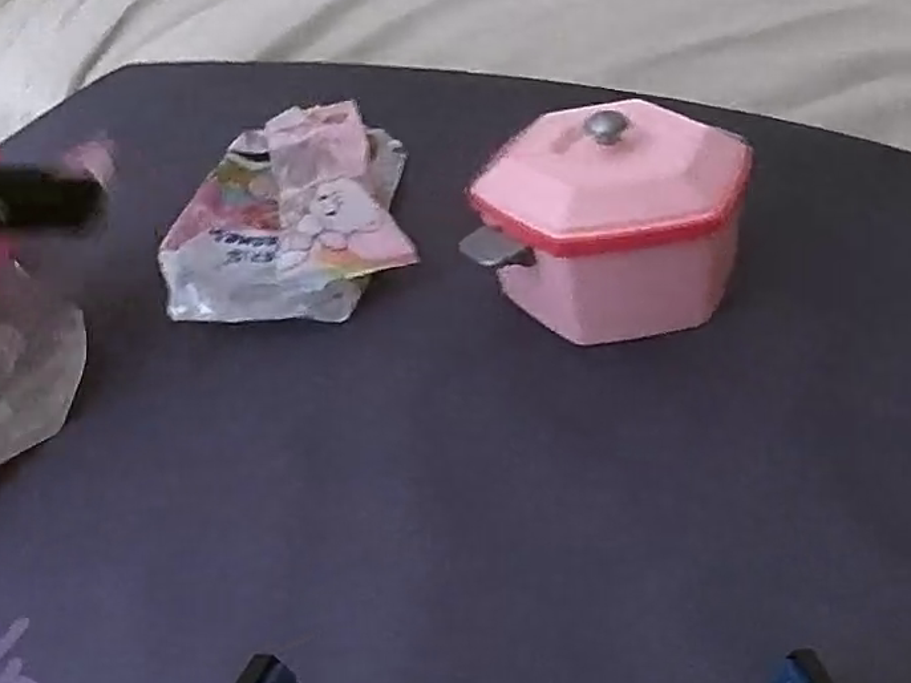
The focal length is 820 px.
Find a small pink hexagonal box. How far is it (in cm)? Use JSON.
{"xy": [607, 210], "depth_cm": 17.8}
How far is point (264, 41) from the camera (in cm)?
53.0
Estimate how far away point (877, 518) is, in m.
0.15
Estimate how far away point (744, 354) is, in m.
0.19
